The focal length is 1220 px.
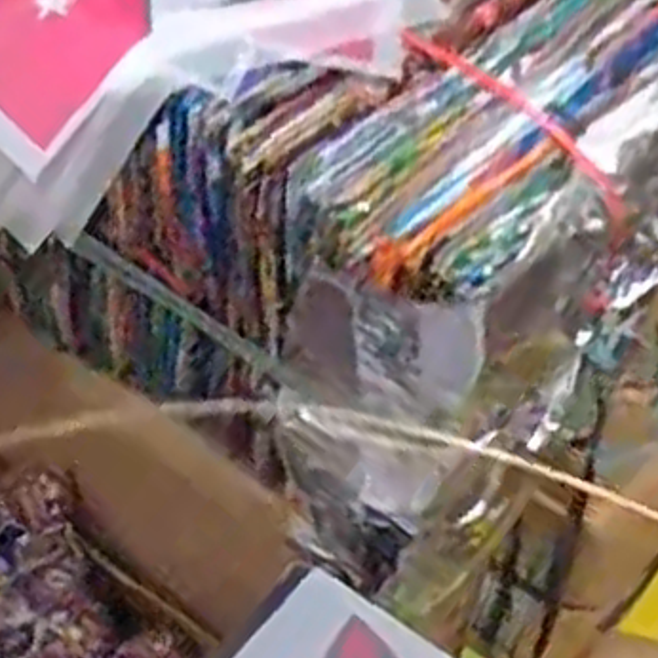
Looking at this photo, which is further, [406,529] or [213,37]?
[406,529]

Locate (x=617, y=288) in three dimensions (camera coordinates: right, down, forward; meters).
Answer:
(0.209, -0.029, 0.907)

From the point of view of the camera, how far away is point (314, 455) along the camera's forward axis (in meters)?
0.968

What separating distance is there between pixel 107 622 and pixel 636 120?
0.708 meters

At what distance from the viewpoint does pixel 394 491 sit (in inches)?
36.37

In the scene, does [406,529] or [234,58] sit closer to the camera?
[234,58]

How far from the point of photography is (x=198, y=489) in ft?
4.104

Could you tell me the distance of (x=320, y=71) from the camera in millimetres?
833

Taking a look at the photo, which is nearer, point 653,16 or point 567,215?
point 567,215

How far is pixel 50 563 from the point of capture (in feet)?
4.056

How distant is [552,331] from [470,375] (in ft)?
0.240

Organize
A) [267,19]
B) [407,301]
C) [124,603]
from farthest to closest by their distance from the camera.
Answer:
1. [124,603]
2. [267,19]
3. [407,301]

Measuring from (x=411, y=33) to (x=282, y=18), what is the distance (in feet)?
0.301

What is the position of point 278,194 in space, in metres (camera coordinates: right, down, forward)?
(-0.032, -0.085, 0.777)

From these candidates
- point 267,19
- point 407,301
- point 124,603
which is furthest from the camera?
point 124,603

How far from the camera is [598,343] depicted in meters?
0.948

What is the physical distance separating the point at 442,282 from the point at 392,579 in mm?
315

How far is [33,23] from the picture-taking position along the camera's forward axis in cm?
84.6

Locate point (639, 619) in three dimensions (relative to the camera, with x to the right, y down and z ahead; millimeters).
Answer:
(405, 379, 1621)

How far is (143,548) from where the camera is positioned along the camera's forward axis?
1.246 meters

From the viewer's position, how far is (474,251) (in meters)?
0.756

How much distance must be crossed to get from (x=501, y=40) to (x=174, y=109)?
0.240 m

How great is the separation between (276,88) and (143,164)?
12.1 centimetres
